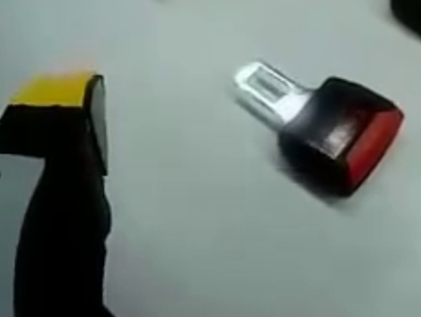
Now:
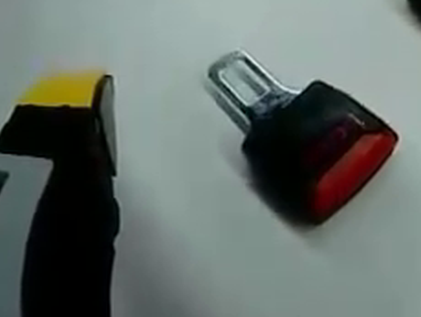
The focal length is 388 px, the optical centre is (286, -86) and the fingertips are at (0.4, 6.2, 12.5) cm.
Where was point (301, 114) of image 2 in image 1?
[322, 106]
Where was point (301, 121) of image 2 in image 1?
[322, 111]
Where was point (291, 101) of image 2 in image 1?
[312, 96]
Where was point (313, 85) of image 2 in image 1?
[329, 81]
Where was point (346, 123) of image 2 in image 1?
[363, 108]
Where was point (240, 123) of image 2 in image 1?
[266, 119]
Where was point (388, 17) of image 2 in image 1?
[374, 22]
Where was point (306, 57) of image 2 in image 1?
[313, 61]
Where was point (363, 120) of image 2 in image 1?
[376, 104]
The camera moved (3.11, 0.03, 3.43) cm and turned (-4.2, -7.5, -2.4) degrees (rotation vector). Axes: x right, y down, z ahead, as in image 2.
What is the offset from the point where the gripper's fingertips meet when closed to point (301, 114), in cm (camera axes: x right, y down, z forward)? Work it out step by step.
In image 1: (322, 106)
Lens distortion: large, but it has little effect on this depth
Without the rotation = (322, 106) rotated by (4.2, 7.5, 2.4) degrees = (365, 77)
Shift in x = 365 − 301 = 64 px
Pixels from centre = 365 − 286 = 79 px
Depth = (focal length × move right − pixels from centre × move ahead) / shift = (388 × 3.11 − 79 × 3.43) / 64 = (1206.68 − 270.97) / 64 = 935.71 / 64 = 14.6 cm
Right of the camera ≈ 0.6 cm
Down from the camera ≈ 8.3 cm
From the fingertips = (right, down, depth) − fingertips = (0.6, 8.3, 14.6) − (0.4, 6.2, 12.5) = (0.2, 2.1, 2.1) cm
If I closed now, would that point be between the fingertips? no
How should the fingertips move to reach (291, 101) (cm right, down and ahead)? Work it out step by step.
In image 1: (312, 96)
Lens distortion: large, but it has little effect on this depth
Without the rotation = (312, 96) rotated by (4.2, 7.5, 2.4) degrees = (355, 67)
Shift in x = 355 − 291 = 64 px
Pixels from centre = 355 − 286 = 69 px
Depth = (focal length × move right − pixels from centre × move ahead) / shift = (388 × 3.11 − 69 × 3.43) / 64 = (1206.68 − 236.67) / 64 = 970.01 / 64 = 15.2 cm
Right of the camera ≈ 0.2 cm
Down from the camera ≈ 8.0 cm
From the fingertips = (right, down, depth) − fingertips = (0.2, 8.0, 15.2) − (0.4, 6.2, 12.5) = (-0.2, 1.8, 2.7) cm
If I closed now, would that point be between the fingertips? no
